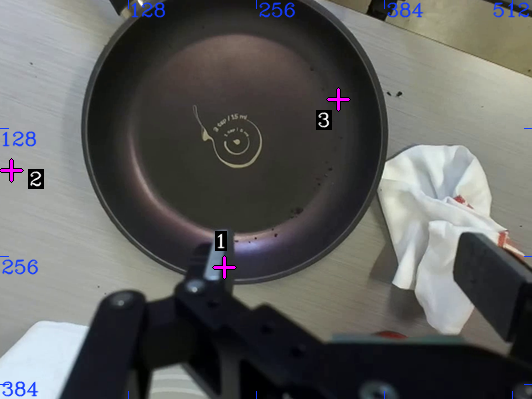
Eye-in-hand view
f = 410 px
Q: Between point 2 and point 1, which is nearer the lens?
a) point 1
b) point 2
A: a
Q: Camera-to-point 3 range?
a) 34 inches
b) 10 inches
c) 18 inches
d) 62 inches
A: c
